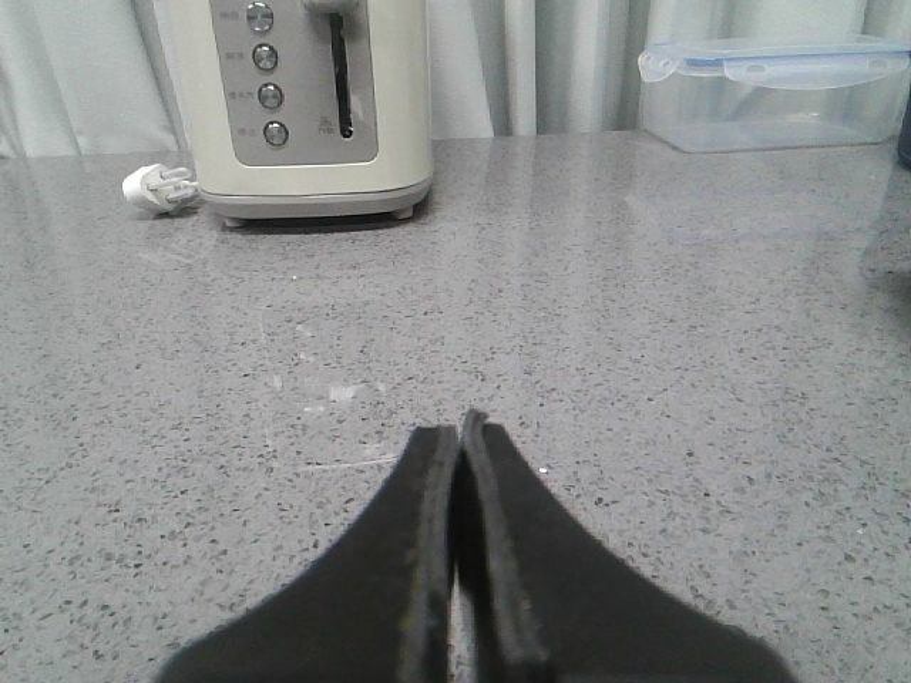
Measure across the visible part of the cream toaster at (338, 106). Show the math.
True size ≈ 14.4 cm
Opposite edges: (182, 113), (428, 103)
Size in pixels = sqrt((428 - 182)^2 + (113 - 103)^2) = 246 px
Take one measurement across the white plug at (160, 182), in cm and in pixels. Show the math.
True size ≈ 3.3 cm
Opposite edges: (160, 164), (160, 212)
Size in pixels = 212 - 164 = 48 px
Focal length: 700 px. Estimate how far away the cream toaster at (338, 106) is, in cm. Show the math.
Distance from the camera = focal length * true size / size in pixels = 700 * 14.4 / 246 = 41.0 cm
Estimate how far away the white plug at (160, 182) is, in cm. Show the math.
Distance from the camera = focal length * true size / size in pixels = 700 * 3.3 / 48 = 48.1 cm
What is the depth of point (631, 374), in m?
0.280
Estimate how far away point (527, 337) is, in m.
0.310
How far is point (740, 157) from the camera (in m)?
0.577
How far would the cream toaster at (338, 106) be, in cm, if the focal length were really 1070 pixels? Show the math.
Distance from the camera = focal length * true size / size in pixels = 1070 * 14.4 / 246 = 62.6 cm
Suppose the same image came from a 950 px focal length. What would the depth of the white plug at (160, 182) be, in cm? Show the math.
Distance from the camera = focal length * true size / size in pixels = 950 * 3.3 / 48 = 65.3 cm
